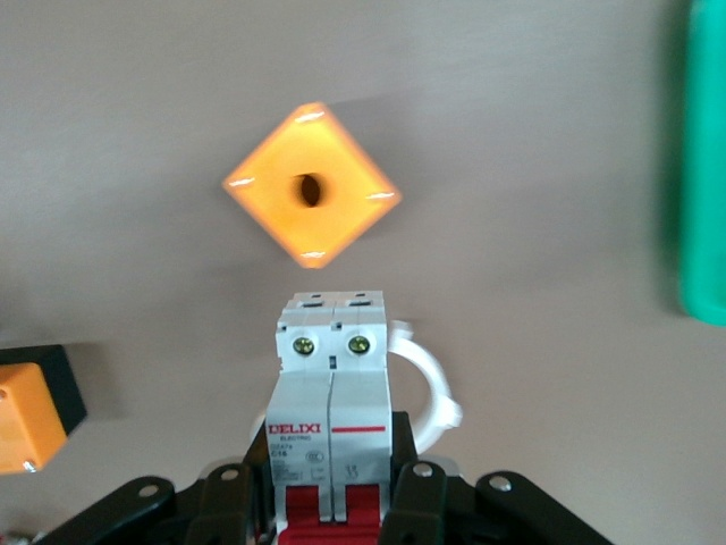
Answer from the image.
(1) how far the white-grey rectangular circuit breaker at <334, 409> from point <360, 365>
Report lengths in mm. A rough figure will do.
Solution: Estimated: 21 millimetres.
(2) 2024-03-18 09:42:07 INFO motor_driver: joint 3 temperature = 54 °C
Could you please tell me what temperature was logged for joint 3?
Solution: 54 °C
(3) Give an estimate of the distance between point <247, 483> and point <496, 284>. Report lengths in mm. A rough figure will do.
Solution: My estimate is 288 millimetres.
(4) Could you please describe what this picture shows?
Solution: A black gripper holds a white-grey circuit breaker with red switches above a grey surface, with an orange diamond-shaped piece with a hole, a white ring-like part, an orange and black object and a green object nearby.
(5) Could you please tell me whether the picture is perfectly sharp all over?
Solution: No, parts of it look somewhat soft and blurry.
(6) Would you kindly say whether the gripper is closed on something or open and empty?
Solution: The gripper appears to be closed on a white-grey circuit breaker.
